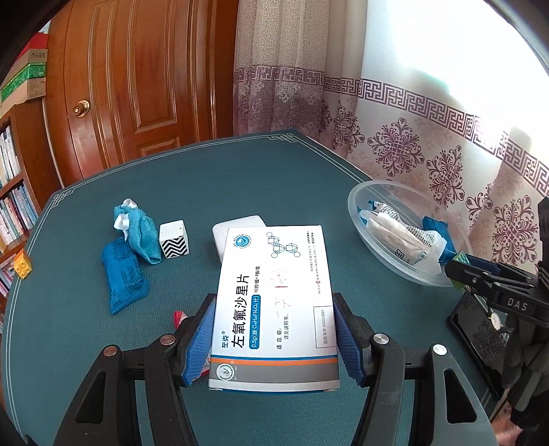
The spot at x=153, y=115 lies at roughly 682 millimeters from the camera.
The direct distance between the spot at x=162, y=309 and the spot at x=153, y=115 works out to 821 millimeters.
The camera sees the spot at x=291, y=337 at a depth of 90 millimeters.
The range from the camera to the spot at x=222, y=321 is 97 millimeters.
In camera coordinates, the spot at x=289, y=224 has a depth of 289 millimeters.
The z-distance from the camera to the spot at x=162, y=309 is 180 millimeters.
